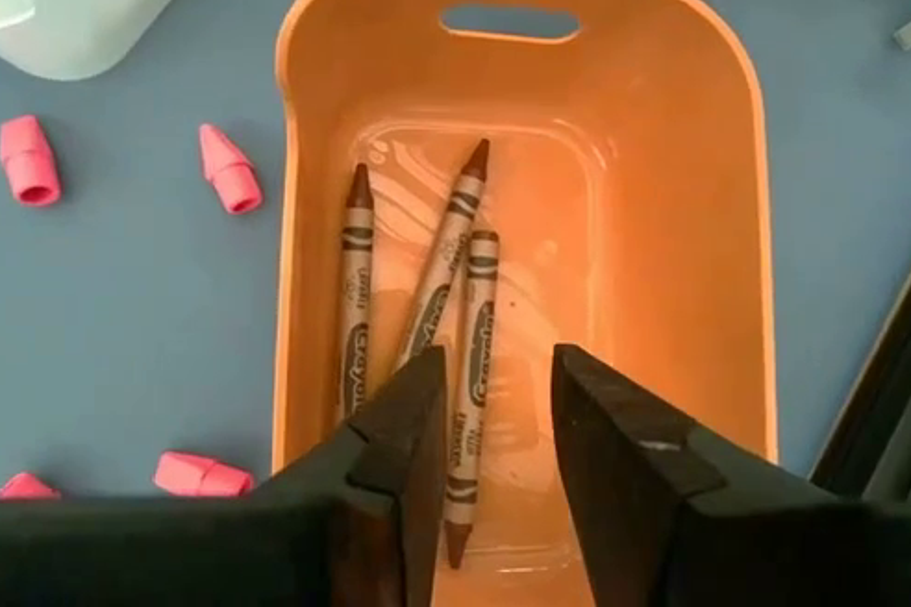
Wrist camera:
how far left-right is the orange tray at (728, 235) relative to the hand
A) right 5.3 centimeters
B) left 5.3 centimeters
A
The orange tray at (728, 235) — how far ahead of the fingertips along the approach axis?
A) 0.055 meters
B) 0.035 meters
B
